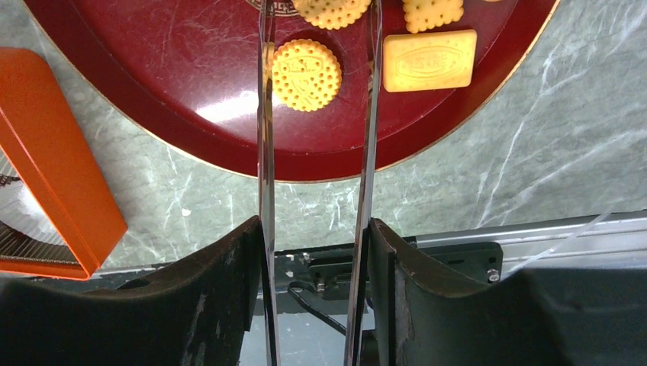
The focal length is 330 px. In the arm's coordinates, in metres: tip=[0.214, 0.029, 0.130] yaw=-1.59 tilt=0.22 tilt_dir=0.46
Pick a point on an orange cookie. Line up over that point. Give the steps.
Orange cookie: at (306, 70)
Spot straight below the gripper: (339, 105)
Error right in the image ≈ -0.022 m
Error up in the image ≈ 0.030 m
Image right, in the arm's axes = (cos(yaw), sin(yaw)) = (cos(-1.59), sin(-1.59)) = (-0.019, -1.000)
Image up, in the arm's axes = (-sin(yaw), cos(yaw)) = (1.000, -0.019)
Move = error right × image right + error up × image up = -0.022 × (-0.019, -1.000) + 0.030 × (1.000, -0.019) = (0.030, 0.021) m
New position = tip + move = (0.214, 0.029) + (0.030, 0.021) = (0.244, 0.050) m
Distance to move = √(0.030² + 0.021²) = 0.037 m
Lined up already (within 0.02 m)? 0.037 ≥ 0.02, so no
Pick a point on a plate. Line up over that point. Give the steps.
Plate: at (162, 52)
Spot straight below the gripper: (339, 105)
Error right in the image ≈ -0.123 m
Error up in the image ≈ 0.036 m
Image right, in the arm's axes = (cos(yaw), sin(yaw)) = (cos(-1.59), sin(-1.59)) = (-0.019, -1.000)
Image up, in the arm's axes = (-sin(yaw), cos(yaw)) = (1.000, -0.019)
Move = error right × image right + error up × image up = -0.123 × (-0.019, -1.000) + 0.036 × (1.000, -0.019) = (0.038, 0.122) m
New position = tip + move = (0.214, 0.029) + (0.038, 0.122) = (0.252, 0.151) m
Distance to move = √(0.038² + 0.122²) = 0.128 m
Lined up already (within 0.02 m)? 0.128 ≥ 0.02, so no
